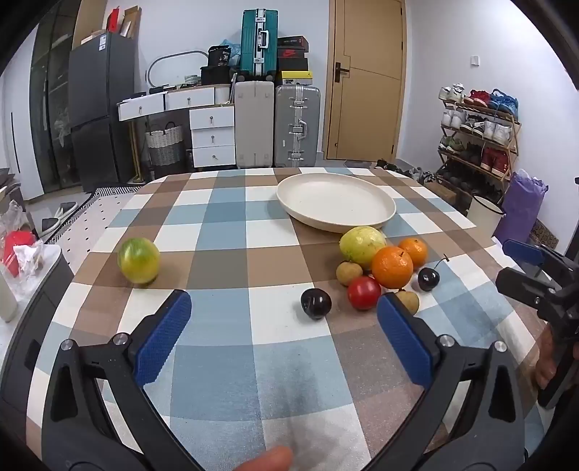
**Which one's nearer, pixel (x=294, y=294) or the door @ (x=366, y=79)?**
Pixel (x=294, y=294).

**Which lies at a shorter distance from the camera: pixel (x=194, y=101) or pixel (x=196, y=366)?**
Pixel (x=196, y=366).

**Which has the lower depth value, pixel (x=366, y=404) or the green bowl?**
The camera can't see the green bowl from here.

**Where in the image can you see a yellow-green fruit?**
(x=362, y=244)

